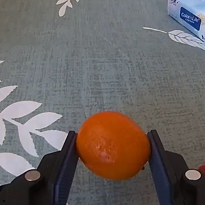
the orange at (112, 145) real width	4.0cm.
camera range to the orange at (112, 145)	9.9cm.
